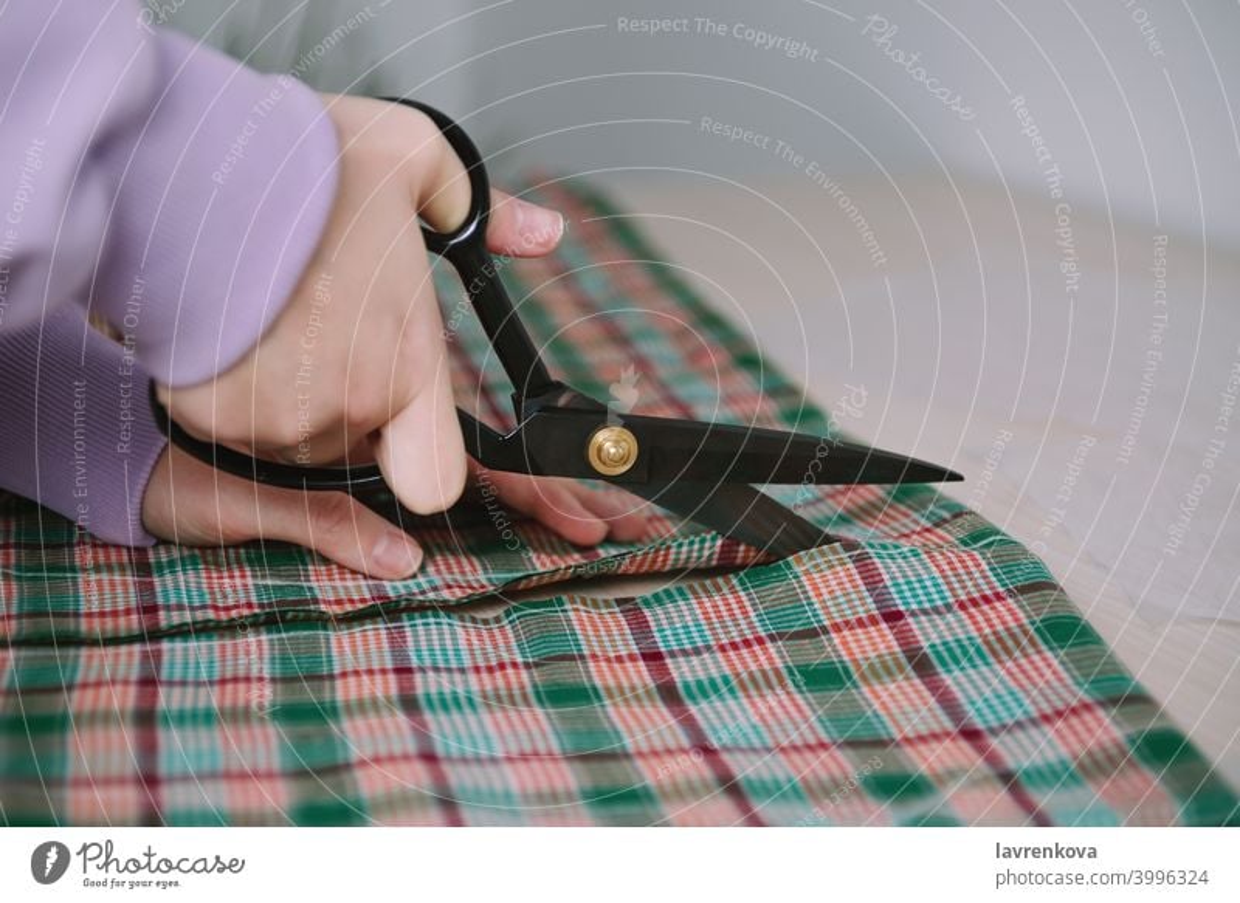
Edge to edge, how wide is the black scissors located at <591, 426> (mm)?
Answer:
98 mm
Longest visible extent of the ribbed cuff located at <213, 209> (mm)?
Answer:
85 mm
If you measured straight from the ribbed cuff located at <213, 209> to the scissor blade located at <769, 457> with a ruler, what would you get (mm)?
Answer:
174 mm
